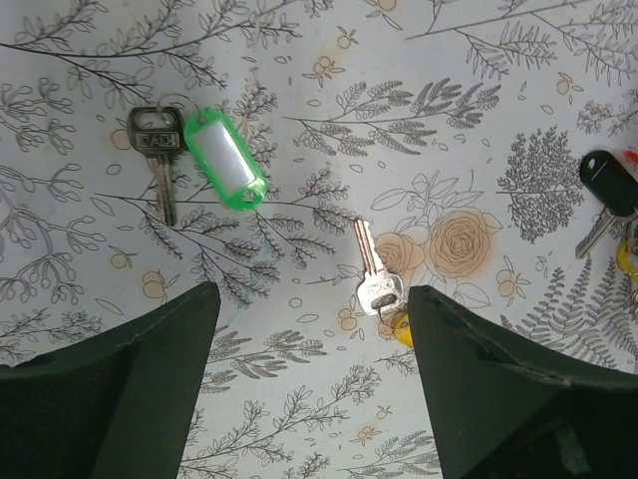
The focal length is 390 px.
Question: If you nudge a selection box from the green-tagged key seen at (x=217, y=147) to the silver key seen at (x=380, y=293) on this image using arrow keys, do you press right or left?
Answer: right

Question: A tight bounding box around the green-tagged key seen at (x=217, y=147) must grow to also include the silver key seen at (x=380, y=293). Which side edge has to be pushed outward, the left or right one?
Answer: right

